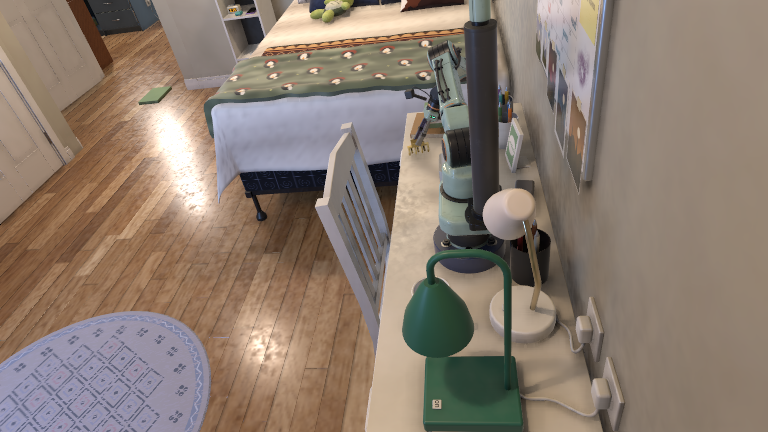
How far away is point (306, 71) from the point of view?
2.464 metres

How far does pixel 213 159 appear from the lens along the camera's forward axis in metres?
3.459

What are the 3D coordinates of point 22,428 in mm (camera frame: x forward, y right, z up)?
(1974, -1406, -827)

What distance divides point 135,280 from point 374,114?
1.479 metres

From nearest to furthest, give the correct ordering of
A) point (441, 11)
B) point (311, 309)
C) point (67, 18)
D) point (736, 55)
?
point (736, 55) < point (311, 309) < point (441, 11) < point (67, 18)

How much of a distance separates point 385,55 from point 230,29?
197.3cm

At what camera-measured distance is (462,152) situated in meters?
1.026

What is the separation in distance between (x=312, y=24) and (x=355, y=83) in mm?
1075

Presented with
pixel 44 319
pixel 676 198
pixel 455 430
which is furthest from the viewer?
pixel 44 319

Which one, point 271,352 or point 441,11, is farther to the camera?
point 441,11

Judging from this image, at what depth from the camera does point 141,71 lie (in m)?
5.150

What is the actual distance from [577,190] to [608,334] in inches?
10.25

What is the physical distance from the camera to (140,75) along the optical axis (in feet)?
16.594

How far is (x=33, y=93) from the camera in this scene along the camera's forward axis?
3496 mm

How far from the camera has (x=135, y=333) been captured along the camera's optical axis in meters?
2.281

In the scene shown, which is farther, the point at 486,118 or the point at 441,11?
the point at 441,11

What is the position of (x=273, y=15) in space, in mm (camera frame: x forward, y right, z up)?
(4003, -872, 1582)

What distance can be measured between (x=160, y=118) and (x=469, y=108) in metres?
3.857

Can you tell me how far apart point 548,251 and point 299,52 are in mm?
1987

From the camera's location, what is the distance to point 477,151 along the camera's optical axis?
0.925 m

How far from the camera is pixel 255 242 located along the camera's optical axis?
2673 mm

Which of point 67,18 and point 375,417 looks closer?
point 375,417

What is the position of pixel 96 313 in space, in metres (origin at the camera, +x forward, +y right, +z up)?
(2.430, -1.377, -0.467)
